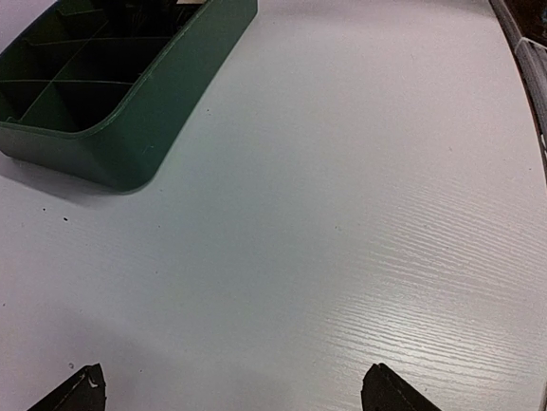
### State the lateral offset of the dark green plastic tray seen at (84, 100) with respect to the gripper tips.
12.9 centimetres to the left.

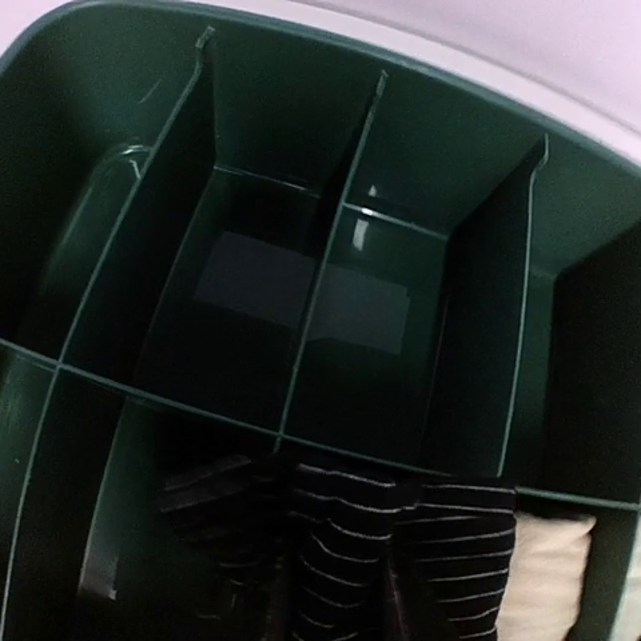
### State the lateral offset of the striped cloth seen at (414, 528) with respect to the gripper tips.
1.7 centimetres to the right.

